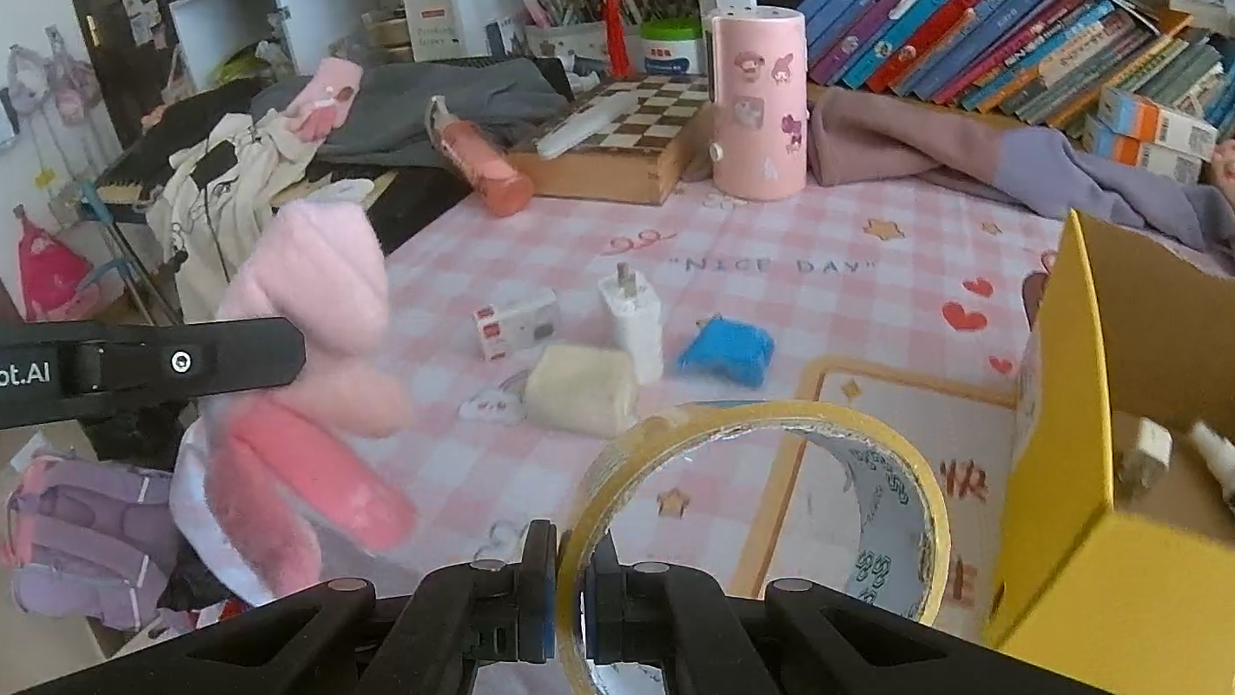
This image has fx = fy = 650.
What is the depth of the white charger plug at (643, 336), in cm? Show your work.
Actual span ≈ 7.1 cm
Opposite edges: (618, 263), (659, 379)
Apparent span = √((659 − 618)² + (379 − 263)²) = 123 px
Distance = focal length × actual span / apparent span = 650 × 7.1 / 123 = 37.5 cm
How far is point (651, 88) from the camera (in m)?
0.673
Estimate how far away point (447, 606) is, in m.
0.081
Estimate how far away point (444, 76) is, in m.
0.725
